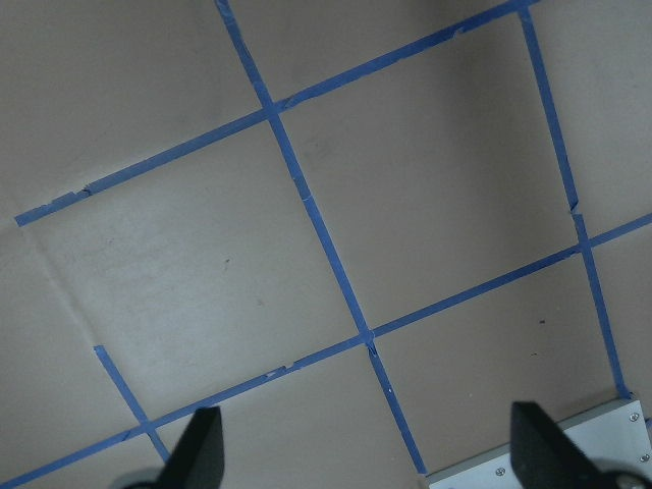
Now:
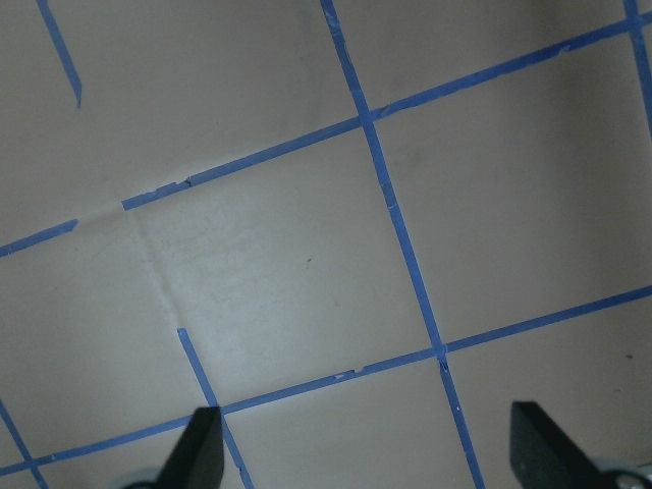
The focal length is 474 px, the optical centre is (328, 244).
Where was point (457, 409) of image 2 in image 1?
[390, 390]
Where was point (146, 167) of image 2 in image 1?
[37, 178]
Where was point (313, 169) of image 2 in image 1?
[221, 167]
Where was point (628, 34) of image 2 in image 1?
[516, 13]
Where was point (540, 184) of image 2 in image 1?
[447, 166]
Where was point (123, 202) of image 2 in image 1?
[16, 218]
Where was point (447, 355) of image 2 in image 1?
[375, 340]
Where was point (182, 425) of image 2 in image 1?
[116, 443]
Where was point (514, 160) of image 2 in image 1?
[421, 144]
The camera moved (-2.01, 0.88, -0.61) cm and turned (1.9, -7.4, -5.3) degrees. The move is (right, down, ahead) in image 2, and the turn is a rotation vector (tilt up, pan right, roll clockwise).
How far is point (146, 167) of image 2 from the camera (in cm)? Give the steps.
Same point in image 1: (37, 178)
Lens distortion: small
With the camera's turn undone = (37, 178) rotated by (-1.9, 7.4, 5.3) degrees = (122, 176)
Disparity in x = 122 - 146 = -24 px
Pixels from centre = 122 - 328 = -206 px
Depth = (focal length · move right - pixels from centre · move ahead) / disparity = (474 · (-2.01) - (-206) · (-0.61)) / (-24) = (-952.74 - 125.66) / (-24) = -1078.4 / (-24) = 44.9 cm
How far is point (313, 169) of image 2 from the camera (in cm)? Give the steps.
Same point in image 1: (221, 167)
Lens distortion: small
With the camera's turn undone = (221, 167) rotated by (-1.9, 7.4, 5.3) degrees = (291, 178)
Disparity in x = 291 - 313 = -22 px
Pixels from centre = 291 - 328 = -37 px
Depth = (focal length · move right - pixels from centre · move ahead) / disparity = (474 · (-2.01) - (-37) · (-0.61)) / (-22) = (-952.74 - 22.57) / (-22) = -975.31 / (-22) = 44.3 cm
